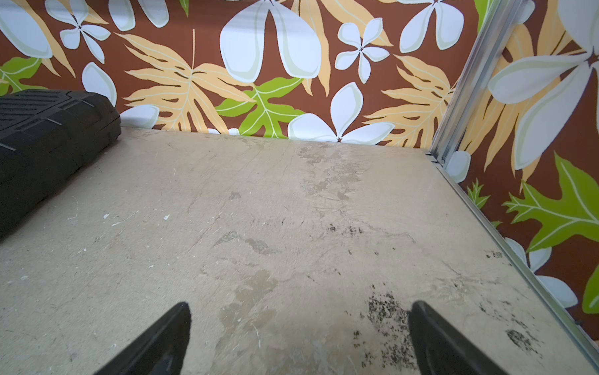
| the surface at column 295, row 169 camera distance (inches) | 15.0 |
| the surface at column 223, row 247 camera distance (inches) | 9.8 |
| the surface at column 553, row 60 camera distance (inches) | 11.9 |
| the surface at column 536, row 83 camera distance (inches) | 12.7 |
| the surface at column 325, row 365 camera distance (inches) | 6.8 |
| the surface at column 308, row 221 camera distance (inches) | 11.3 |
